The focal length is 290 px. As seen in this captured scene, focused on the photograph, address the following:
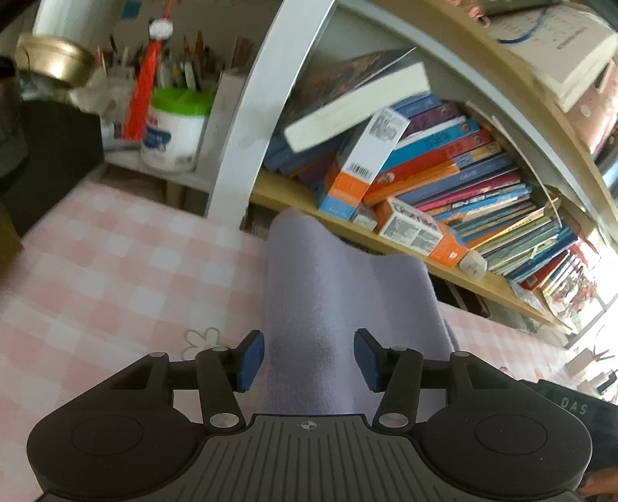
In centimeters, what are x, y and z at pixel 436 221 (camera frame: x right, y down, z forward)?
(18.6, -6.6, 39.3)

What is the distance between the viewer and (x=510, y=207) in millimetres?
413

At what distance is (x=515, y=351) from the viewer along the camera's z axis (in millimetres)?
394

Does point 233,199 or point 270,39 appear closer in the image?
point 270,39

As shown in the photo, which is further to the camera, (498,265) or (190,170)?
(498,265)

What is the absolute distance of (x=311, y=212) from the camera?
330mm

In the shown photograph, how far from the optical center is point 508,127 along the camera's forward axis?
0.450 m

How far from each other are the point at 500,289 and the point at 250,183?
463mm

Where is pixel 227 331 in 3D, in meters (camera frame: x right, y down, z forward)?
(-0.065, 0.051, 0.218)

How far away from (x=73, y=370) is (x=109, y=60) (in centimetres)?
49.8

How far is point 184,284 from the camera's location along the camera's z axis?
0.231 m

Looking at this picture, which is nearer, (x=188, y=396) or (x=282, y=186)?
(x=188, y=396)

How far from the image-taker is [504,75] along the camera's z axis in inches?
9.39

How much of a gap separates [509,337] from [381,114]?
433mm

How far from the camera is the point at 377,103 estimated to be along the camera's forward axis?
0.239 metres

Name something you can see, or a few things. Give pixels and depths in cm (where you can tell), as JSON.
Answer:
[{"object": "pink checked cloth", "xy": [116, 270], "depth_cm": 20.6}, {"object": "wooden bookshelf", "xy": [425, 255]}, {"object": "lavender knit garment", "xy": [328, 294]}]

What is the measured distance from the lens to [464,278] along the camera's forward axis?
0.402 metres

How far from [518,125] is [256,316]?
49.0 centimetres
